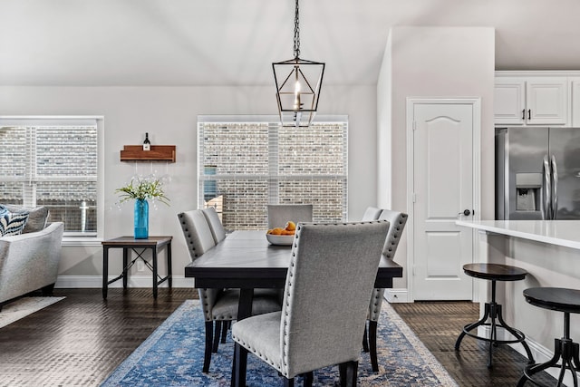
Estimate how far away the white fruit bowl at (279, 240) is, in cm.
267.2
